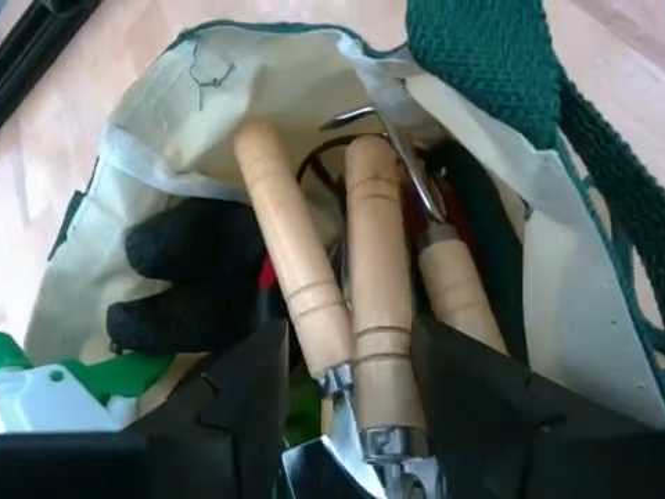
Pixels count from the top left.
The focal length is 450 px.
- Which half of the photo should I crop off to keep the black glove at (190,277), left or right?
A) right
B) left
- A) right
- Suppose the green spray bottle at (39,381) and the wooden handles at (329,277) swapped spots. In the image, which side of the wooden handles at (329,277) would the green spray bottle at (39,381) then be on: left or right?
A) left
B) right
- B) right
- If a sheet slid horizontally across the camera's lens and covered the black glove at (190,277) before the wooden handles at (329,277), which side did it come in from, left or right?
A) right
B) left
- B) left
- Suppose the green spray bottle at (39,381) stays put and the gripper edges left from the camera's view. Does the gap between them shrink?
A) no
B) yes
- B) yes
